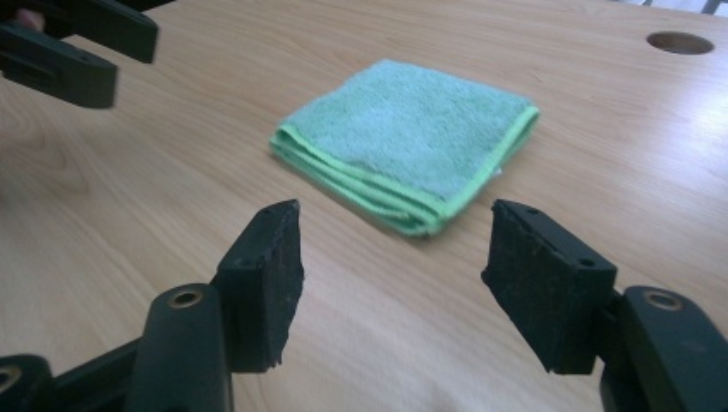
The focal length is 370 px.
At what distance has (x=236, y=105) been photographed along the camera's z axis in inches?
11.72

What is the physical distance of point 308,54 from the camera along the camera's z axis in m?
0.358

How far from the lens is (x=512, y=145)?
219mm

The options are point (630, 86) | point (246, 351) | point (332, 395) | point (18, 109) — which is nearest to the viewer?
point (246, 351)

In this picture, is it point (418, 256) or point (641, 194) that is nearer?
point (418, 256)

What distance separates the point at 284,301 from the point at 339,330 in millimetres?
91

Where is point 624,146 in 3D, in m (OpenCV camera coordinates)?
(0.165, -0.037, 0.235)

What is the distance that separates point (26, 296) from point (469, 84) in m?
0.274

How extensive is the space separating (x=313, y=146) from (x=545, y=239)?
0.166 metres

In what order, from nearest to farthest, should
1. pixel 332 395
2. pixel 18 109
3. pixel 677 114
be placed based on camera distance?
pixel 332 395 < pixel 677 114 < pixel 18 109

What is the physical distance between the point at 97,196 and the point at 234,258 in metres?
0.218

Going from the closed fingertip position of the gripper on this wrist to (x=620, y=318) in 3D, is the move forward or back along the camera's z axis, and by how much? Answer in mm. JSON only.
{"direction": "back", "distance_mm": 50}

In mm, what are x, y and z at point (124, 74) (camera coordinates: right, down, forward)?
(-227, -125, 352)

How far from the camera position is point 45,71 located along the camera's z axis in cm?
15.4

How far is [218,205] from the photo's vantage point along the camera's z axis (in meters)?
0.219

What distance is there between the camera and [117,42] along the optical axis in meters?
0.201

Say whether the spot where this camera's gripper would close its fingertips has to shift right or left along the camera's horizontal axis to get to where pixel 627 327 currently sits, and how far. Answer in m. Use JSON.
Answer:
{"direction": "right", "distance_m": 0.034}

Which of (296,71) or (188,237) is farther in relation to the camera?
(296,71)

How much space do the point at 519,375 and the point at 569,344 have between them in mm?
86

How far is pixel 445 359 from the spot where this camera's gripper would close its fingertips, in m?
0.071

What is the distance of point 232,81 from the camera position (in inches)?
12.90

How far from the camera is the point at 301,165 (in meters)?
0.230

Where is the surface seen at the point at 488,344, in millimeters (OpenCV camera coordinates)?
(51, 57, 153)

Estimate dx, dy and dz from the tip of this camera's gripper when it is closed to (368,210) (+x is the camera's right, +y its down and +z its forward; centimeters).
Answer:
(-0.6, -0.4, 8.8)

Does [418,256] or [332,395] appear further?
[418,256]

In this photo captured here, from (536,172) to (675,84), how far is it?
0.163 metres

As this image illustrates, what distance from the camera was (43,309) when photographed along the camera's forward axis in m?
0.177
